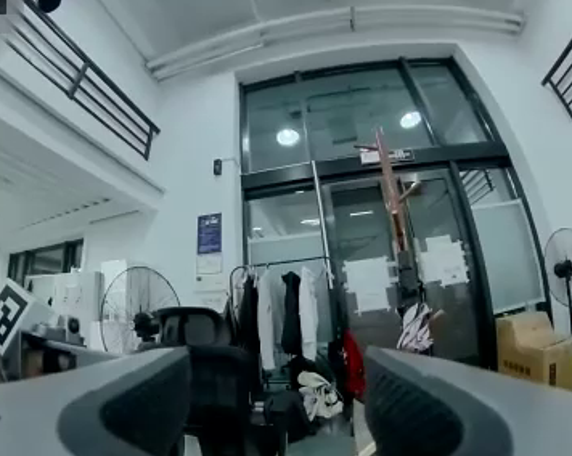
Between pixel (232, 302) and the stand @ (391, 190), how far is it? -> 1.84 m
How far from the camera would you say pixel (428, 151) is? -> 2.59 m
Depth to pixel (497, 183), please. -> 2.48 m
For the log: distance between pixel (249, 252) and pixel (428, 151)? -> 2.40 m
